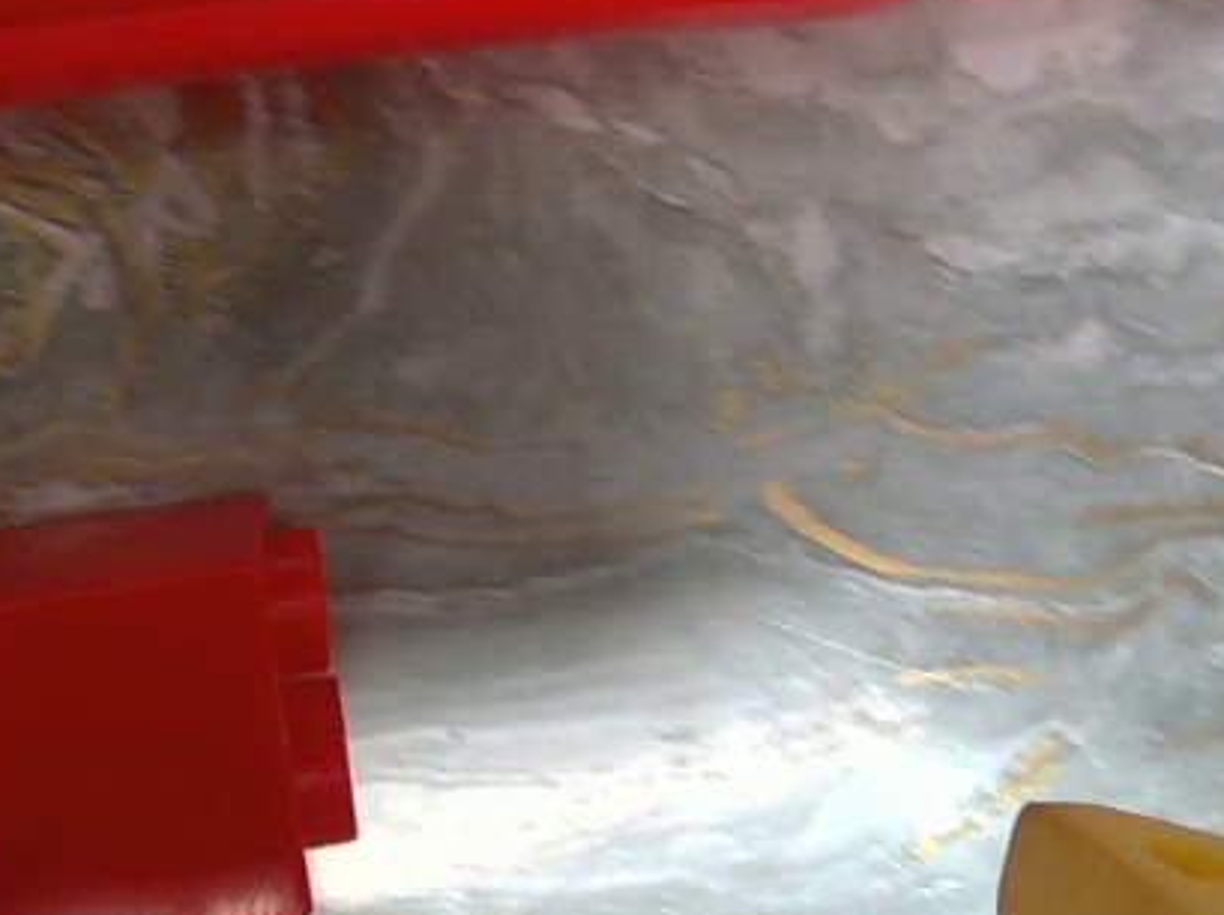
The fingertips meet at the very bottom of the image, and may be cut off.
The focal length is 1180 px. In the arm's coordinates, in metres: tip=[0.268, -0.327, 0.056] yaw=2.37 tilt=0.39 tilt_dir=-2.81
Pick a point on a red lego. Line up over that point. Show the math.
Red lego: at (31, 719)
Where the gripper would land: (414, 715)
Gap right in the image ≈ -0.034 m
Gap up in the image ≈ 0.012 m
Image right, in the arm's axes = (cos(yaw), sin(yaw)) = (cos(2.37), sin(2.37)) = (-0.717, 0.697)
Image up, in the arm's axes = (-sin(yaw), cos(yaw)) = (-0.697, -0.717)
Move = gap right × image right + gap up × image up = -0.034 × (-0.717, 0.697) + 0.012 × (-0.697, -0.717) = (0.016, -0.032) m
Target = tip + move = (0.268, -0.327) + (0.016, -0.032) = (0.284, -0.359) m
Length of the move = √(0.016² + (-0.032)²) = 0.036 m
Lined up to begin with (within 0.02 m)? 0.036 ≥ 0.02, so no
